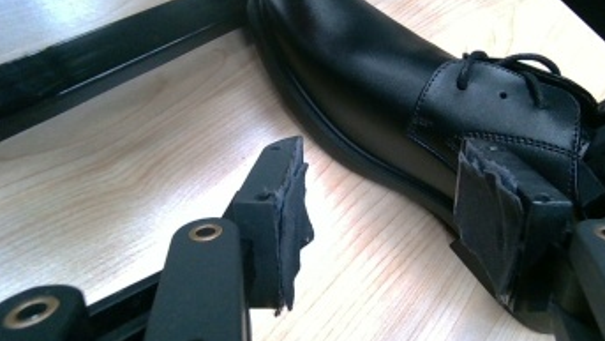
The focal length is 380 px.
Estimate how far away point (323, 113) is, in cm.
22.5
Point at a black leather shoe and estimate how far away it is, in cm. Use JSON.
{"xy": [388, 99], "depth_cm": 19.7}
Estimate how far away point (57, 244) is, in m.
0.17
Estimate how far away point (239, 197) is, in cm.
7.8
